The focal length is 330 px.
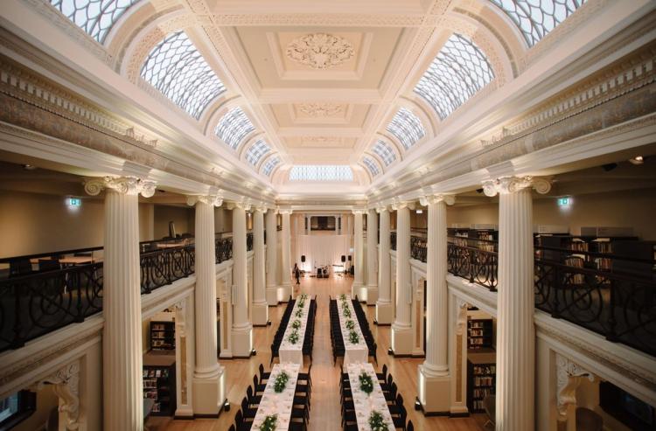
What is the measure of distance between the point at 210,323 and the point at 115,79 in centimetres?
624

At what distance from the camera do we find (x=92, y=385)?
15.3ft

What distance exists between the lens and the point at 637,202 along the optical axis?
759 centimetres

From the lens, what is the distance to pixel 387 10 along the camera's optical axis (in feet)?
14.4

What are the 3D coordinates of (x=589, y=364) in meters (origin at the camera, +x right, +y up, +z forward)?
(3.18, -1.81, 4.04)

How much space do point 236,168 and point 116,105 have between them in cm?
554

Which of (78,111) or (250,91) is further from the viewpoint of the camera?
(250,91)

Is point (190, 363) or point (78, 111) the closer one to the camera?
point (78, 111)

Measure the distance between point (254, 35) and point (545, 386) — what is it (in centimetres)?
701

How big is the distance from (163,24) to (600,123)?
5.31 meters

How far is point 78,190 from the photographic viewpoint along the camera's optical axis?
8.17 metres

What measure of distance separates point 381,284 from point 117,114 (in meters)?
13.7

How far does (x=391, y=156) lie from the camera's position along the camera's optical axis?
43.6 feet

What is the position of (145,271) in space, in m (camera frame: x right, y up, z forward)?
(-3.82, -1.17, 6.98)

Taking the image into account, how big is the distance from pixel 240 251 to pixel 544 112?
10.4m

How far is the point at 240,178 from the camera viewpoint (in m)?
10.9

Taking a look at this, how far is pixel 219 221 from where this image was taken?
20453 millimetres

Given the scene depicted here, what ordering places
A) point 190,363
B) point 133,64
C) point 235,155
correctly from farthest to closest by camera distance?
1. point 235,155
2. point 190,363
3. point 133,64

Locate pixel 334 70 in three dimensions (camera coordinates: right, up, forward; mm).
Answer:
(136, 3011, 6898)

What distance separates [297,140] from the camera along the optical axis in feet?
44.1

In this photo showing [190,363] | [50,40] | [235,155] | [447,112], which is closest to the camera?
[50,40]

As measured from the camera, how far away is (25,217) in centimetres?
775

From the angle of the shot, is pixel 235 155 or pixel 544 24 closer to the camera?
pixel 544 24
